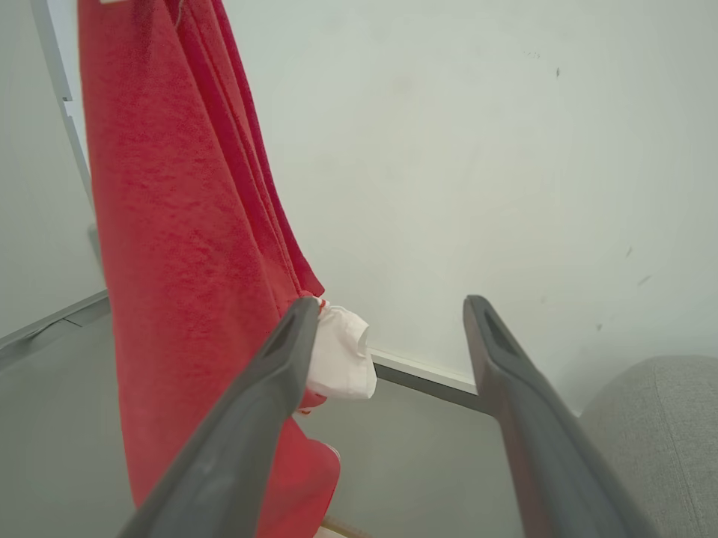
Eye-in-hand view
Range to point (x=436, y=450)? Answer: 62.1 cm
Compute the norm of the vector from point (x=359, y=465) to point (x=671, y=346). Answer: 52.7 cm
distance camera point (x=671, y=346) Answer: 47.3 cm
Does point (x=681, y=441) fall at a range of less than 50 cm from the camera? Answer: yes
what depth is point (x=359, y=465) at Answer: 60.5 cm
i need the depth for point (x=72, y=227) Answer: 87.5 cm
